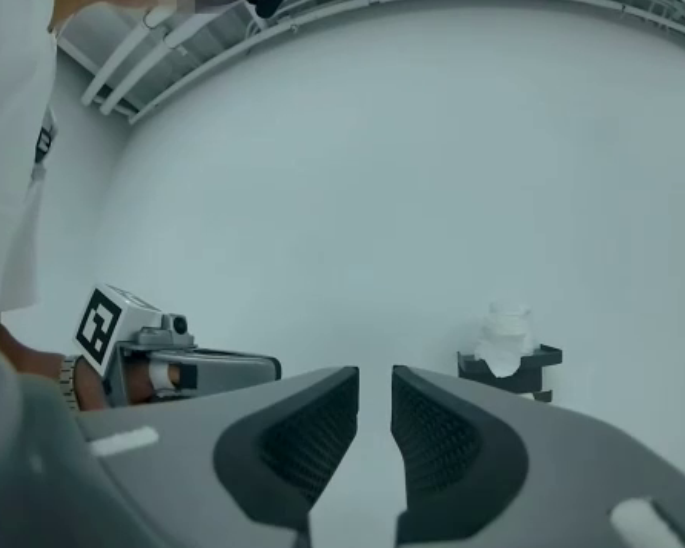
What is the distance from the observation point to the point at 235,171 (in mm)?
747

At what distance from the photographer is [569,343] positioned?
324 mm

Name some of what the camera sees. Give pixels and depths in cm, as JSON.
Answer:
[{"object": "roll", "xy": [506, 330], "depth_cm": 30.1}]

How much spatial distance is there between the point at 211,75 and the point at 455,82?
4.867 ft

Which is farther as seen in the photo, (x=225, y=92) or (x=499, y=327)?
(x=225, y=92)

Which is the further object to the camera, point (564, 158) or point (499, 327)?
point (564, 158)

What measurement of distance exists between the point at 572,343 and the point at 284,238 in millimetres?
703

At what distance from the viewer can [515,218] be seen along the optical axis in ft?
1.335

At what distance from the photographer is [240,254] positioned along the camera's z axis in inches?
25.74

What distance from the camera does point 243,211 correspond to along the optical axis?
68.5cm

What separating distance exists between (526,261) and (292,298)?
0.529m

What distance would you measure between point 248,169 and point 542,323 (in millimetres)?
919

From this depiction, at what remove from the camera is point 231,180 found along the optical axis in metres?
0.744

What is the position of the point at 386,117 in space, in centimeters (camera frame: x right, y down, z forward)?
(11.5, -44.9, 57.3)

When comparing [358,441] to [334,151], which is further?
[334,151]

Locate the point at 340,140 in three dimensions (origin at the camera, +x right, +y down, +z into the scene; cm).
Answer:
(-1.4, -38.3, 61.0)

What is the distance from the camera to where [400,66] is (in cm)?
60.3

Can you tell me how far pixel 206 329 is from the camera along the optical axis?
0.654 metres
